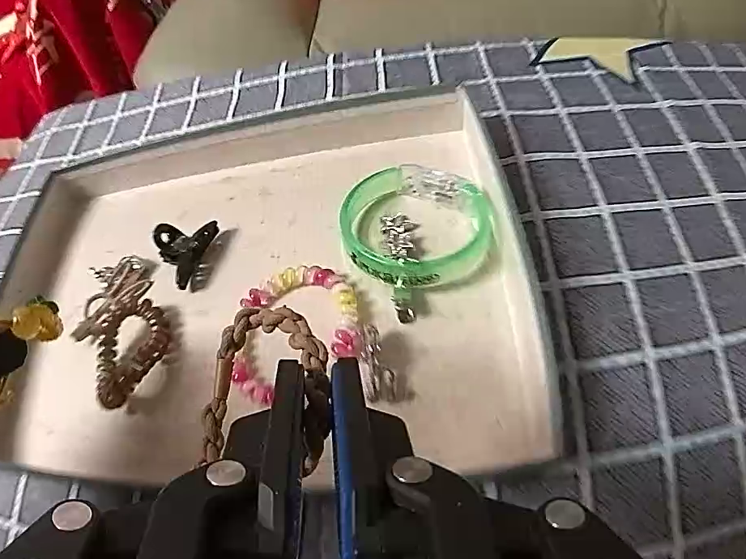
(1) In the photo, is the tray at <476, 364> right or left of the yellow star sticker?
Solution: left
(2) To reach the yellow star sticker, does the green wristband need to go left or right, judging by the image?
Solution: right
(3) Compared with the tray at <476, 364>, is the yellow star sticker closer to the camera or farther from it?
Solution: farther
(4) For grasp planning: is the width of the green wristband less than 18 centimeters? Return a boolean.
Solution: true
(5) Which way in the image, up or down, should the robot move the green wristband to put it at the tray at <476, 364>?
Solution: down
